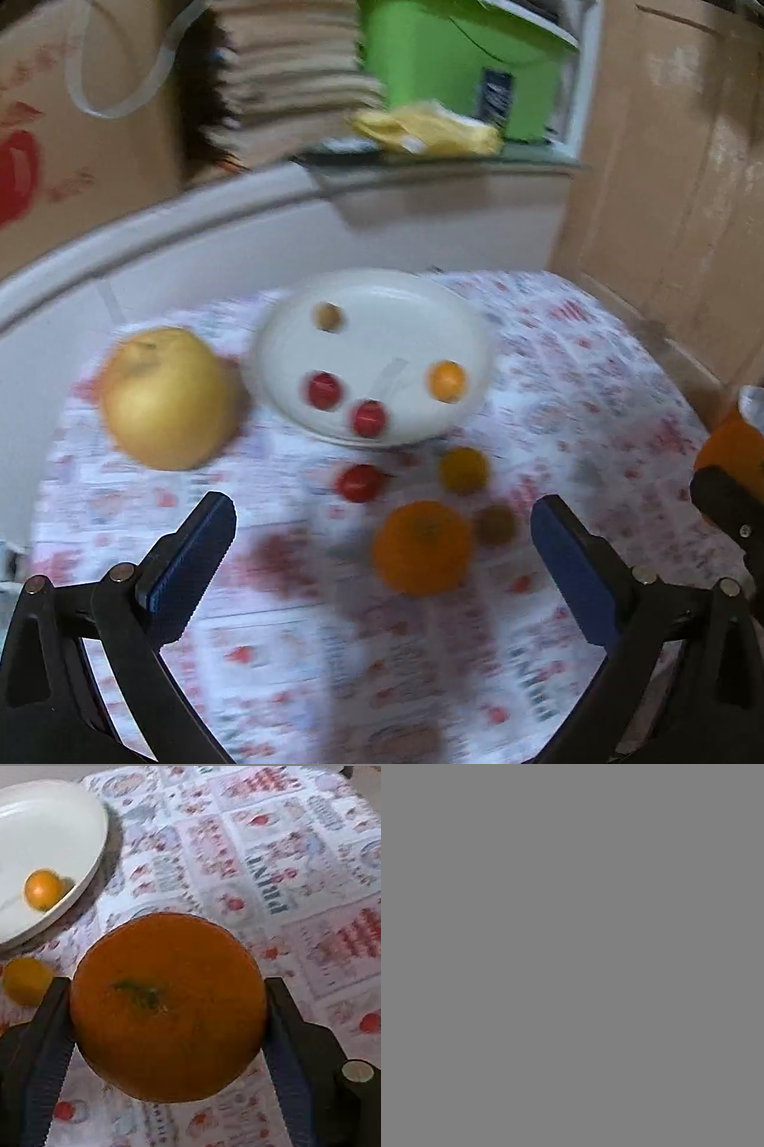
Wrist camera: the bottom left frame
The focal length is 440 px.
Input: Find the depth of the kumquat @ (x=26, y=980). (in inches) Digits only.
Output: 9.4
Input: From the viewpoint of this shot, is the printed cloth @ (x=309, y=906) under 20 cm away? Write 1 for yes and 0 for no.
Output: 0
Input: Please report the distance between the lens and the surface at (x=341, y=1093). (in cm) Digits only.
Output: 7.8
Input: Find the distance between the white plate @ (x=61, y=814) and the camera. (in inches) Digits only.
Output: 13.6
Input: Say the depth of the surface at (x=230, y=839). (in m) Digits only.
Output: 0.305
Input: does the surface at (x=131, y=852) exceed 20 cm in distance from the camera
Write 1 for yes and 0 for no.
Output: 1
